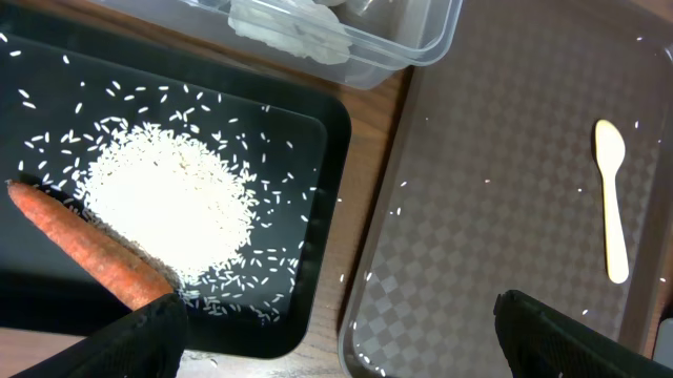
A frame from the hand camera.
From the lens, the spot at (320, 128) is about 11 in away.
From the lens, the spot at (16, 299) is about 9 in away.
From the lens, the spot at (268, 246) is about 10 in away.
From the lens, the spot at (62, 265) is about 9 in away.
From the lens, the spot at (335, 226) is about 11 in away.
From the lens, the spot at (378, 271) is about 11 in away.
